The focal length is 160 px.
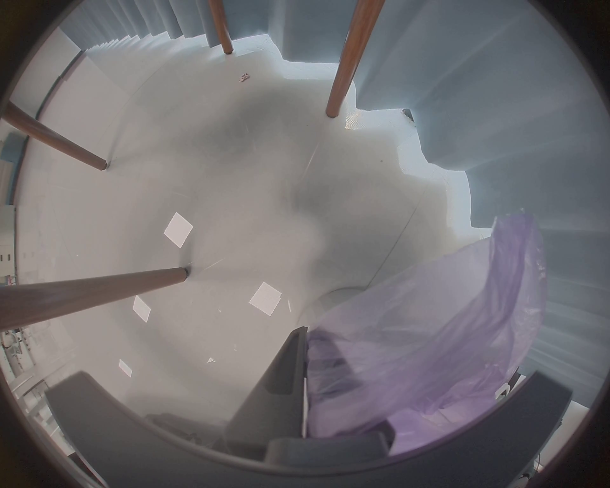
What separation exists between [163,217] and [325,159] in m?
0.330

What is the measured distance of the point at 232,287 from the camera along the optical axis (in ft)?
0.913

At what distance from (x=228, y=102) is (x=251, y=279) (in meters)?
0.367

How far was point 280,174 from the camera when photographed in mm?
278

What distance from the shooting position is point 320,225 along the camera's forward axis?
289 millimetres

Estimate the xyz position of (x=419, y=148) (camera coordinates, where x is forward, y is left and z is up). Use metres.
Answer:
(0.306, -0.271, 0.228)

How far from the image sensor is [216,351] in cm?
28.0

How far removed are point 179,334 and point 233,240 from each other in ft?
0.795

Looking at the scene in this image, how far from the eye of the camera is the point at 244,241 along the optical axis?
0.908ft

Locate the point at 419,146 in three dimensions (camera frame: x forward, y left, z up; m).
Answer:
(0.306, -0.274, 0.235)

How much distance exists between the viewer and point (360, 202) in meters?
0.295

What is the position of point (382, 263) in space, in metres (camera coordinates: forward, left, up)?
(0.305, -0.154, -0.036)

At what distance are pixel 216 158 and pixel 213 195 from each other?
0.072 metres

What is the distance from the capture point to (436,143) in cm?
22.8

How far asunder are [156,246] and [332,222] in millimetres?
347

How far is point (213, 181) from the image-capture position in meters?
0.265

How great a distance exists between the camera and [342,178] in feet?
0.949

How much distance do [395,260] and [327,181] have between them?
20.5cm
